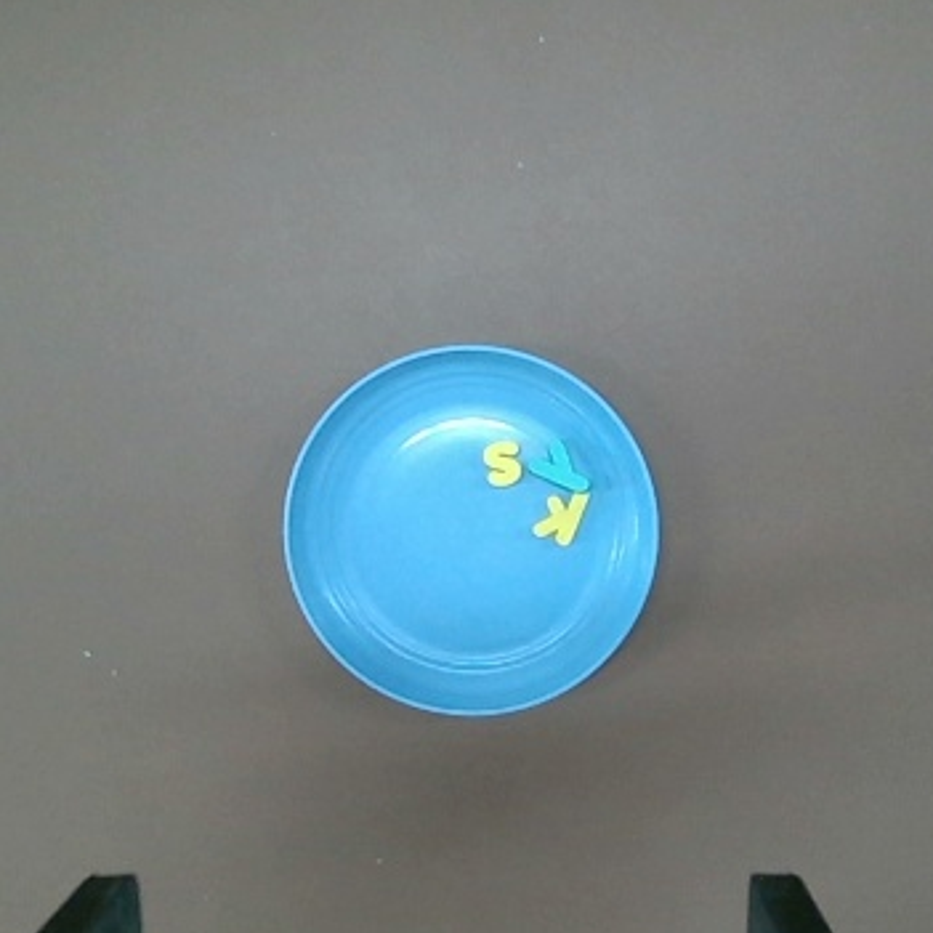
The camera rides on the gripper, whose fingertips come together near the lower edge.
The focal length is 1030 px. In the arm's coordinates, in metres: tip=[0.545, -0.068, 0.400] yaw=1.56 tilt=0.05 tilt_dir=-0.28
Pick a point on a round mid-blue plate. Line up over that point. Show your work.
Round mid-blue plate: at (471, 509)
Where the gripper would land: (505, 521)
Error right in the picture: about -0.018 m
Error up in the picture: about 0.007 m
Picture right, in the arm's axes = (cos(yaw), sin(yaw)) = (cos(1.56), sin(1.56)) = (0.011, 1.000)
Picture up, in the arm's axes = (-sin(yaw), cos(yaw)) = (-1.000, 0.011)
Move = error right * picture right + error up * picture up = -0.018 * (0.011, 1.000) + 0.007 * (-1.000, 0.011) = (-0.007, -0.018) m
Goal = tip + move = (0.545, -0.068) + (-0.007, -0.018) = (0.538, -0.086) m
Distance to move = sqrt((-0.007)^2 + (-0.018)^2) = 0.019 m
Lined up to begin with (within 0.02 m)? 0.019 < 0.02, so yes
